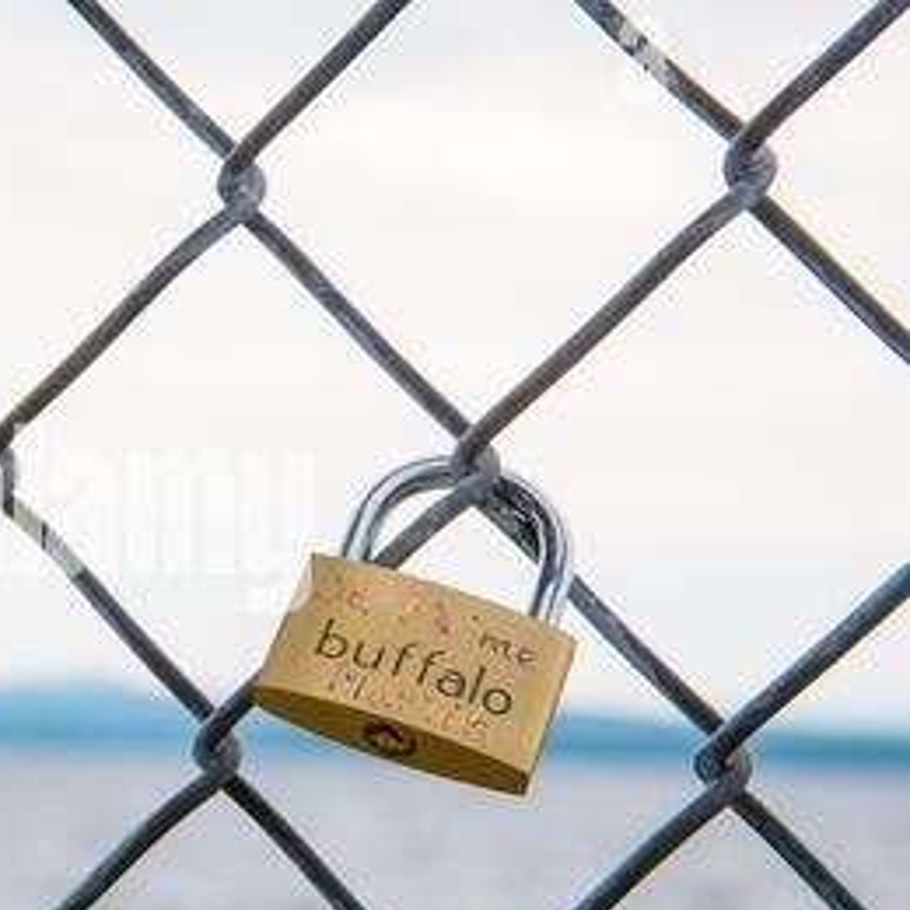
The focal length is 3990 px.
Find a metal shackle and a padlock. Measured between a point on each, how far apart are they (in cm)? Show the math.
Metal shackle: pixel (509, 491), depth ≈ 57.7 cm
Padlock: pixel (425, 649), depth ≈ 56.0 cm
Gap in the image plane ≈ 2.6 cm
Depth gap = 57.7 − 56.0 = 1.7 cm
Total distance = √(gap in the image plane² + depth gap²) = √(2.6² + 1.7²) = 3.1 cm
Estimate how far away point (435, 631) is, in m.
0.560
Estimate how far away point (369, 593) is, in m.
0.564
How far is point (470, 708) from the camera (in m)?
0.557
